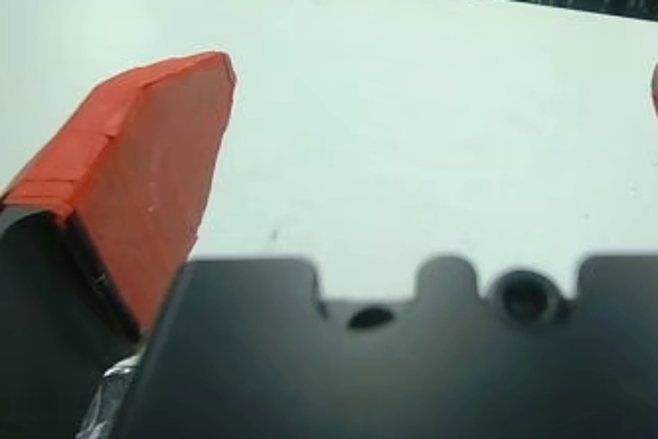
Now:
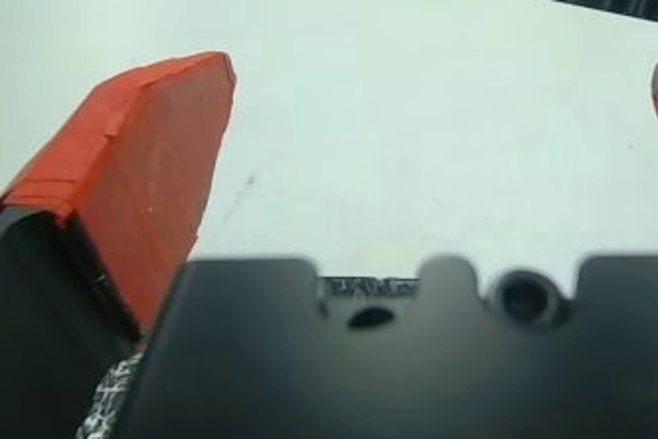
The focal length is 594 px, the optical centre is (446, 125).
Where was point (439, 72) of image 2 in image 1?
[441, 91]
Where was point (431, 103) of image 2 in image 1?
[435, 125]
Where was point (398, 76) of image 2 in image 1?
[399, 98]
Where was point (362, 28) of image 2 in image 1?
[361, 49]
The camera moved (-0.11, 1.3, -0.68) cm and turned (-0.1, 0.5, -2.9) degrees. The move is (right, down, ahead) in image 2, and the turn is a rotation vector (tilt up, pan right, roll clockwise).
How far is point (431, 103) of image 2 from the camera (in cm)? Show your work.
Match in image 1: (435, 125)
Lens distortion: small
Without the rotation = (435, 125) rotated by (0.1, -0.5, 2.9) degrees = (430, 123)
Parallax in y = 123 - 103 = 20 px
Pixels from centre = 123 - 125 = -2 px
Depth = (focal length × move down - pixels from centre × move ahead) / parallax = (594 × 1.3 - (-2) × (-0.68)) / 20 = (772.2 - 1.36) / 20 = 770.84 / 20 = 38.5 cm
